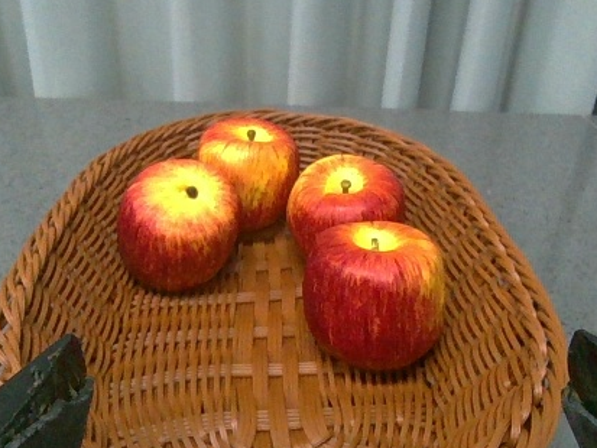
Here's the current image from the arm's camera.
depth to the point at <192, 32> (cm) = 62
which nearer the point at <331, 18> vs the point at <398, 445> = point at <398, 445>
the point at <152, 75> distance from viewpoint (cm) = 67
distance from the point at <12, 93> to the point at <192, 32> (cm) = 26
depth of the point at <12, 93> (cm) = 70
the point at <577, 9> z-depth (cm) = 62
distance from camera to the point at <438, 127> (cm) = 62
